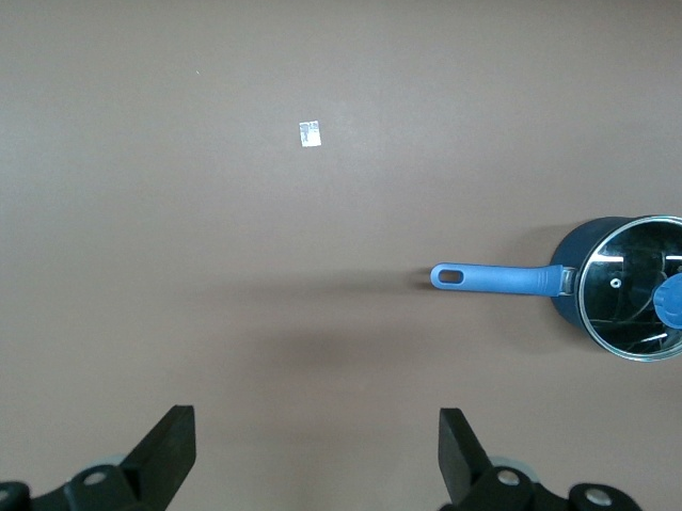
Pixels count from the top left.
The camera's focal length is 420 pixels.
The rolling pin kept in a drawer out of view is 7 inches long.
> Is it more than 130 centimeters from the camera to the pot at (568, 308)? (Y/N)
N
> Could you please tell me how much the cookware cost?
I can't tell its price from the photo.
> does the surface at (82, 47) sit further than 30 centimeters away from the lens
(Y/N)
Y
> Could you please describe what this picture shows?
A dark blue pot with a blue handle and a glass lid sits at the right of a plain, light brownish-grey surface, with a small white label above and to its left and two black gripper fingers at the bottom edge.
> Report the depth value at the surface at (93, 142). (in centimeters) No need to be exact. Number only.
54
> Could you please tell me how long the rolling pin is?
The rolling pin is 7 inches long.
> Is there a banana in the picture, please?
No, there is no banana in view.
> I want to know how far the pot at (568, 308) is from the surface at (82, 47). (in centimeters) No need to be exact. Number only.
69
